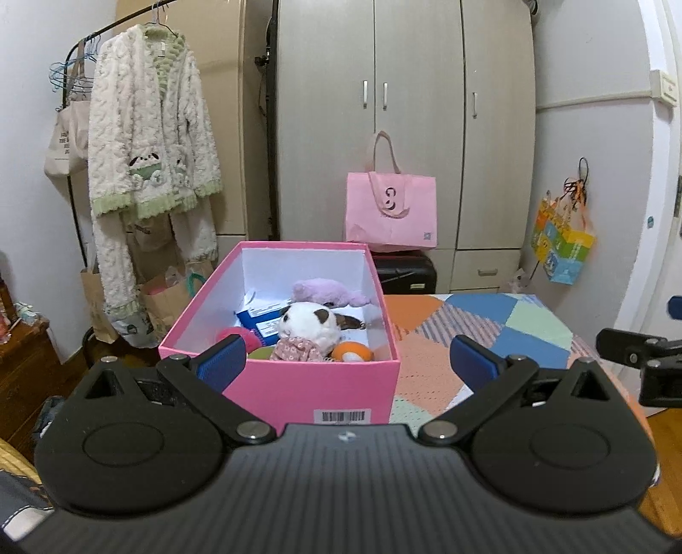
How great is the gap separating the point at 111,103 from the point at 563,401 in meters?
1.03

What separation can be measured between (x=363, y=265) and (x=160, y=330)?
94.0 cm

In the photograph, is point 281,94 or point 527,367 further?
point 281,94

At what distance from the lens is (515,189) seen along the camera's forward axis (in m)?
1.20

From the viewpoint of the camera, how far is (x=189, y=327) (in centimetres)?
29.8

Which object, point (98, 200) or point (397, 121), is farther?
point (397, 121)

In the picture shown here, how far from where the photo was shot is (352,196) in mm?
1090

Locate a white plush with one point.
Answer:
(308, 326)

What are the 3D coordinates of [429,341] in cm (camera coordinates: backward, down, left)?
(-45.0, 11.6, -12.6)

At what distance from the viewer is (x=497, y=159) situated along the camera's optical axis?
114.7cm

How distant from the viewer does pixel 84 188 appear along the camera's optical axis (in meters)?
1.07

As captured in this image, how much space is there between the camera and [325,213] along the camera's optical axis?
1.19 metres

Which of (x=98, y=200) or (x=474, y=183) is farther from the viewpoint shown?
(x=474, y=183)

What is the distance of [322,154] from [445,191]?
19.47 inches

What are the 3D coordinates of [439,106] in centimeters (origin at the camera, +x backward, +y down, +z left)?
(-106.5, -59.3, -36.0)

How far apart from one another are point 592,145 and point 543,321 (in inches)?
29.72

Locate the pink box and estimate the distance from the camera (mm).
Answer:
(298, 383), 243 mm

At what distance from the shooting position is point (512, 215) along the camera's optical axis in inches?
48.81

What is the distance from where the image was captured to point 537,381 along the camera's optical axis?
78 mm

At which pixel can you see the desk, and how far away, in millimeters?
(489, 336), 455 millimeters
